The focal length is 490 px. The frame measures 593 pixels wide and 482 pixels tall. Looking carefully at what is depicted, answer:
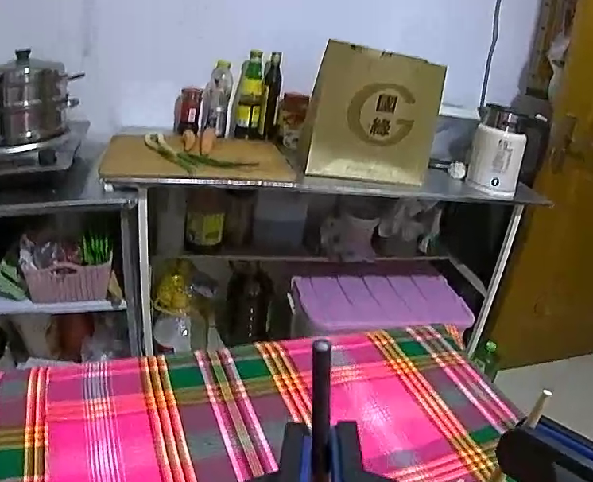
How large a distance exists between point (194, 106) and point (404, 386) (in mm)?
1101

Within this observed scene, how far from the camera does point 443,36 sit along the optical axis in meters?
1.484

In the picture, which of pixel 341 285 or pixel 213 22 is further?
pixel 341 285

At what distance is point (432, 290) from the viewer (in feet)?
5.041

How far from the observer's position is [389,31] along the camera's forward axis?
4.730ft

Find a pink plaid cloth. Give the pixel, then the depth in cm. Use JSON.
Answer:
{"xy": [6, 479], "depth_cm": 34.2}

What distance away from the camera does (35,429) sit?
40.2 cm

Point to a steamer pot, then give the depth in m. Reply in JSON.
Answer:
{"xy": [22, 97], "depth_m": 0.976}

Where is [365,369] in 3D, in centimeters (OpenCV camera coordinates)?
(8.1, 15.0, 55.7)

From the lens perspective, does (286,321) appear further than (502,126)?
Yes

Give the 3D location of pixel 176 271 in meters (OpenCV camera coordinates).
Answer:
(-0.371, 0.089, 1.478)

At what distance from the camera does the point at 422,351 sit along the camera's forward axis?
1.968 ft

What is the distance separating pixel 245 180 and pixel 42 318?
2.375ft

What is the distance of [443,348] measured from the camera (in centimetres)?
60.9

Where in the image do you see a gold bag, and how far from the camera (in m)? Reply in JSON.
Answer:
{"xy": [376, 125], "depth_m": 1.091}

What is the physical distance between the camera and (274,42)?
1.383m

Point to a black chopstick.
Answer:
(320,391)

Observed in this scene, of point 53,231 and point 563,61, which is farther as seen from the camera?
point 563,61

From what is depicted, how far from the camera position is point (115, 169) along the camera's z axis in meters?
1.009

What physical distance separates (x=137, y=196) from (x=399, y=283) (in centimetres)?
88.6

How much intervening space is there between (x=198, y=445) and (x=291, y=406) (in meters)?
0.110
